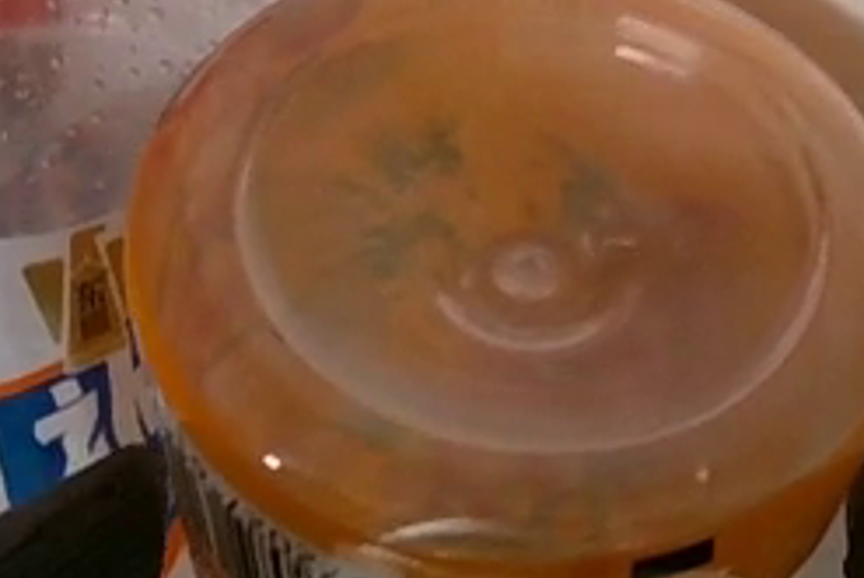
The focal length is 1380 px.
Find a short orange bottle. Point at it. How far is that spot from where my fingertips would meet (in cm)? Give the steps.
Where the fingertips would meet: pixel (502, 482), depth ≈ 14.9 cm
Short orange bottle: pixel (526, 257), depth ≈ 12.4 cm
Forward = object depth - fingertip depth = 12.4 - 14.9 = -2.5 cm
Right of the fingertips ≈ 0.3 cm
Down from the fingertips ≈ -2.3 cm
Distance = sqrt(forward^2 + right^2 + down^2) = sqrt((-2.5)^2 + 0.3^2 + (-2.3)^2) = 3.4 cm
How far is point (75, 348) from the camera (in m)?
0.16
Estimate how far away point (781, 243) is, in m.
0.12
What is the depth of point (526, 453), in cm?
11.2
